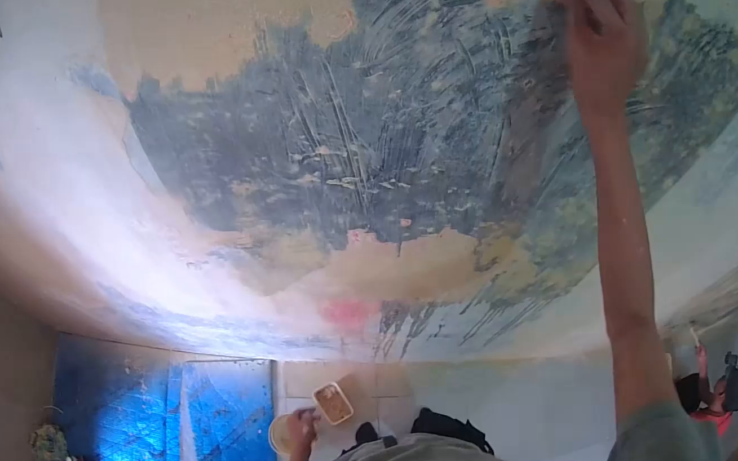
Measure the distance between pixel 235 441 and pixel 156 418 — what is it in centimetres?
44.1

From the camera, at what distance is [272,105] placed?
0.372 meters

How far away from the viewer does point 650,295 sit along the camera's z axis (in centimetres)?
28.0

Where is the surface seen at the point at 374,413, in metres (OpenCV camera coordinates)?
(0.017, 0.770, 1.320)

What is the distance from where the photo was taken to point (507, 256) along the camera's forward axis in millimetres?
654

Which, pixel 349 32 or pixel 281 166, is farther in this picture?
pixel 281 166

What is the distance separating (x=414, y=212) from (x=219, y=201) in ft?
1.021

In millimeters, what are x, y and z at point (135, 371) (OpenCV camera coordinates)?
(-1188, 667, 1349)

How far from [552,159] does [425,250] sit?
0.295 metres

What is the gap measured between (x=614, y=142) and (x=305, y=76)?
1.033 ft

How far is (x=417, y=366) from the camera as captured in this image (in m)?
1.434

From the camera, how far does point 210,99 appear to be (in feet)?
1.167

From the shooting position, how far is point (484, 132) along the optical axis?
403mm

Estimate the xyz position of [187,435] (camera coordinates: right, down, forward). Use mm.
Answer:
(-843, 895, 1211)

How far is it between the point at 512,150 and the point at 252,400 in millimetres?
1421

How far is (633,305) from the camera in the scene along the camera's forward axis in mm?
273

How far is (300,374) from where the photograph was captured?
4.620 ft

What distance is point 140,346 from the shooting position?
4.679ft

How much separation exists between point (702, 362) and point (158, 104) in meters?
2.155
